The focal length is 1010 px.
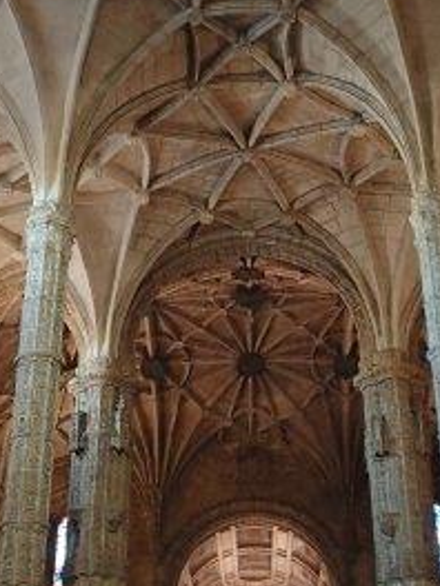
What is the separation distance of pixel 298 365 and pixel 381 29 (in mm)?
20702

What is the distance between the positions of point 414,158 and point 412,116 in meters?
0.95

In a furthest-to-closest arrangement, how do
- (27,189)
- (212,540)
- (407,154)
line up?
(212,540) → (27,189) → (407,154)

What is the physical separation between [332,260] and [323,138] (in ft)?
13.1

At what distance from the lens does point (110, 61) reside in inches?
860

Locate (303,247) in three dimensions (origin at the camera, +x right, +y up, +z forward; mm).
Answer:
(2389, 1303, 28934)

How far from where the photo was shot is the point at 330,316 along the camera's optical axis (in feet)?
123

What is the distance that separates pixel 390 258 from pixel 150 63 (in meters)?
9.02

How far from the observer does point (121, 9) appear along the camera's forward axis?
21.5 m

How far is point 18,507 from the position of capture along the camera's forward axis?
55.5 feet

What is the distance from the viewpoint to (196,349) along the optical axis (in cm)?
3958

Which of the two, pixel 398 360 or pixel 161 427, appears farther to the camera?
pixel 161 427

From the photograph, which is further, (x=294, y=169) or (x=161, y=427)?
(x=161, y=427)

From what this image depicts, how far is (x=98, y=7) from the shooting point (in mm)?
21005

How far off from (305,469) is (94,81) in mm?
24666

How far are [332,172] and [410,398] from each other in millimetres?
6310

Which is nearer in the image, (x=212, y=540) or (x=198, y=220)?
(x=198, y=220)

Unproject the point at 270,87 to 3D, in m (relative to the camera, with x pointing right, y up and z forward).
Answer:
(1.22, 5.01, 24.65)

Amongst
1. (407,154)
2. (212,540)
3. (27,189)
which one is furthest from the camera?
(212,540)

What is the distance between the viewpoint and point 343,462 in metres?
41.2

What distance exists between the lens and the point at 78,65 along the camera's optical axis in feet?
69.4

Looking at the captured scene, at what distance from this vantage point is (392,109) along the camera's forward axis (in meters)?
21.5

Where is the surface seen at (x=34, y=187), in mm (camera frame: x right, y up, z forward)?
(-3807, 2161, 20587)
